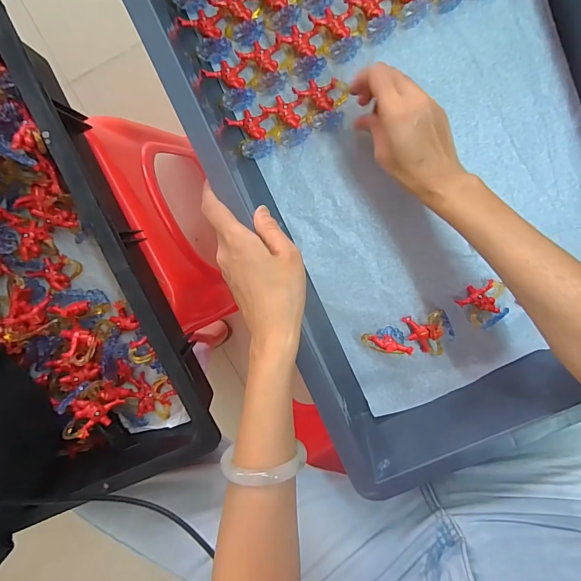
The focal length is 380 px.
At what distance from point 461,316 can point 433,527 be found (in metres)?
0.23

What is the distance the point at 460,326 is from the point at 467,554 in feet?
0.75

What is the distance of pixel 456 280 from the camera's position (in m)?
0.44

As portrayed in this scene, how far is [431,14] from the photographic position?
1.271 feet

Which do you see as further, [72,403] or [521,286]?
[72,403]

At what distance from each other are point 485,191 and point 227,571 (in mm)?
355

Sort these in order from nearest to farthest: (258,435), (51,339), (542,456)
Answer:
(258,435) → (542,456) → (51,339)

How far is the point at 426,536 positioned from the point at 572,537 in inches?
5.14

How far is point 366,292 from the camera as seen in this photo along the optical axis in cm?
44.5

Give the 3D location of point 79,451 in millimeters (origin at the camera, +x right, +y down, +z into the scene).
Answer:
(-244, 187, 462)

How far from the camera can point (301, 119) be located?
0.40 metres

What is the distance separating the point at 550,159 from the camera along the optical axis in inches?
15.99

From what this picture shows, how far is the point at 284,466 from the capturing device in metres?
0.29

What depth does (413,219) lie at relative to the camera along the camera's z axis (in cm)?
43.2

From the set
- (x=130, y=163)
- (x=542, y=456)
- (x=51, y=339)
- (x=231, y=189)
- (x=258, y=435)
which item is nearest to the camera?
(x=258, y=435)

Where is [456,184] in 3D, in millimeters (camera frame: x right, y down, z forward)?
(144, -93, 313)

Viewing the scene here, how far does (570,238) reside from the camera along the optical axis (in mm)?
421

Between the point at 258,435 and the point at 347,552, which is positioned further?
the point at 347,552

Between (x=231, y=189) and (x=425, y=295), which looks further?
(x=425, y=295)

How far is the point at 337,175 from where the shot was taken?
0.42 metres

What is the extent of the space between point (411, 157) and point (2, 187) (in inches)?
15.90

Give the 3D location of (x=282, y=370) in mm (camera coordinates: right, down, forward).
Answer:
(-5, 60, 290)

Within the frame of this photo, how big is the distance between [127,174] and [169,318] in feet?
0.61
